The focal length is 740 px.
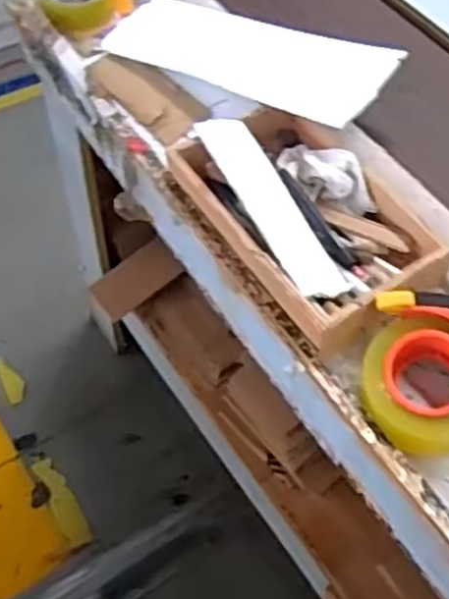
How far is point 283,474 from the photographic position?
1174 mm

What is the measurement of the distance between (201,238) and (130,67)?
29.8cm

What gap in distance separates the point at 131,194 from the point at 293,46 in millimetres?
279

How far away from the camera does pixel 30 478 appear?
4.813 feet

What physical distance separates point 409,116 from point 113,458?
35.42 inches

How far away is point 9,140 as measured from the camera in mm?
1952

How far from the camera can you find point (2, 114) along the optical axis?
1992 millimetres

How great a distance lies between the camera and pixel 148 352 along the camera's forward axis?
137.2 cm

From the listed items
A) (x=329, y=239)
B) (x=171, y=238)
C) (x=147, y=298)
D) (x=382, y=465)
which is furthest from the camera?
(x=147, y=298)

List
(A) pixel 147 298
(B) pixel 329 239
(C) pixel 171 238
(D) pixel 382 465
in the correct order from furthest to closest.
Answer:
(A) pixel 147 298, (C) pixel 171 238, (B) pixel 329 239, (D) pixel 382 465

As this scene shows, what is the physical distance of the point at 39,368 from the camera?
1.62 meters

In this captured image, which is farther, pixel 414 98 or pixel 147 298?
pixel 147 298

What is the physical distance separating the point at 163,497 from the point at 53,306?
50.4 cm

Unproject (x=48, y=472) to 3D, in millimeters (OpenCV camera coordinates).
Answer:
(-325, 321, 1469)

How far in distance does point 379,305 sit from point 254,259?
0.445 ft

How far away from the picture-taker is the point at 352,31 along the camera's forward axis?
38.36 inches

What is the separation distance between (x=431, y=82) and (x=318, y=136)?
0.21 m

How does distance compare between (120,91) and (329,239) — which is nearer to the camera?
(329,239)

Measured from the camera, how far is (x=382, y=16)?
97.0cm

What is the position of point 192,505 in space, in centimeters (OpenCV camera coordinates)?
(-5.7, 38.4, 144.7)

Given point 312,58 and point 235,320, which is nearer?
point 235,320

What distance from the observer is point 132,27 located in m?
1.00

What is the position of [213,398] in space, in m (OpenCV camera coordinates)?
(-0.015, 0.162, 1.266)
